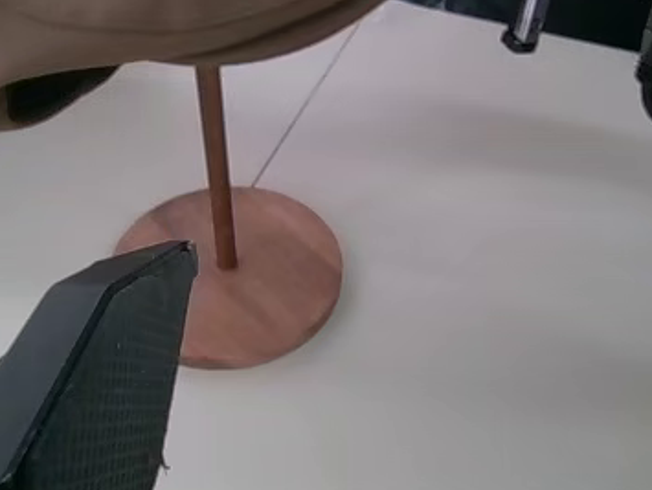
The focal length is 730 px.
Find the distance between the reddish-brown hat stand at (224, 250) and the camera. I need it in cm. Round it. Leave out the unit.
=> 43
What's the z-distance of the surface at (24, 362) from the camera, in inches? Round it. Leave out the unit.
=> 3
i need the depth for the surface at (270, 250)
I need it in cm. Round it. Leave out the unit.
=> 45
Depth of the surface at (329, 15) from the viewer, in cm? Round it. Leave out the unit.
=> 25
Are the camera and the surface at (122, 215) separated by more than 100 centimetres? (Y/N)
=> N
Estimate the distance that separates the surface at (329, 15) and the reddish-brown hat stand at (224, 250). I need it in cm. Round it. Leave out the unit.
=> 21
